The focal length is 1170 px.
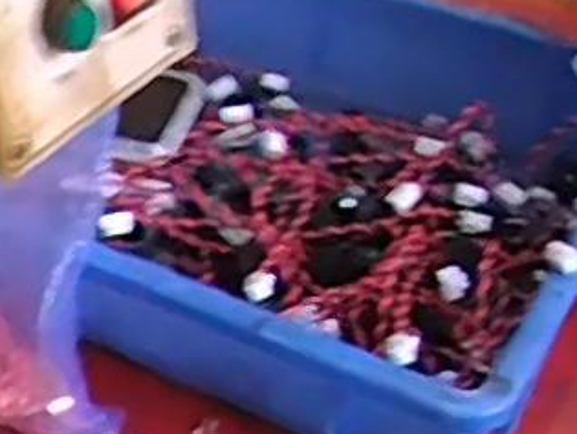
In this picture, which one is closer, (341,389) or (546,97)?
(341,389)

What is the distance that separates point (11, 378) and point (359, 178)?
0.212 metres

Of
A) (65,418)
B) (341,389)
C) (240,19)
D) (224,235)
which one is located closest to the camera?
(341,389)

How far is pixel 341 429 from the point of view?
1.613 feet

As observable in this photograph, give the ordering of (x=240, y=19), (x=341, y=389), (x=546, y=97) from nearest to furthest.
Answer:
(x=341, y=389) < (x=546, y=97) < (x=240, y=19)

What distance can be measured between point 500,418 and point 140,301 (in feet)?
0.528

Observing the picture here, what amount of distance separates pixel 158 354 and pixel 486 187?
0.192 m

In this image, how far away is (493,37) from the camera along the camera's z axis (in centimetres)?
65.2

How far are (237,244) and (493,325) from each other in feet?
0.457

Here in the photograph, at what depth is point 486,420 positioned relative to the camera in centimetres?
44.1

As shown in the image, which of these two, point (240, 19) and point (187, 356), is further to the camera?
point (240, 19)

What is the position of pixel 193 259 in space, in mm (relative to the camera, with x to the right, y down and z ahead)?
(-48, 21, 594)

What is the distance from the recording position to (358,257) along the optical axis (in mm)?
582

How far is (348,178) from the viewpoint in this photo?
627 mm

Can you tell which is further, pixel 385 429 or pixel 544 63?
pixel 544 63

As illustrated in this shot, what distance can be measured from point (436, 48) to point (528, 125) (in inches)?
2.67

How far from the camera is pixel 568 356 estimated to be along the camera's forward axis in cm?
55.7

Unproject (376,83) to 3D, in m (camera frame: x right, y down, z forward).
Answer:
(0.054, -0.082, 0.729)

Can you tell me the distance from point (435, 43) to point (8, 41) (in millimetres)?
376

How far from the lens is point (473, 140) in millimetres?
671

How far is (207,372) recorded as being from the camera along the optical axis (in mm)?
520

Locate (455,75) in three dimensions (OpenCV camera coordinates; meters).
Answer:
(0.095, -0.081, 0.686)

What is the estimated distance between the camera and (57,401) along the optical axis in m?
0.529
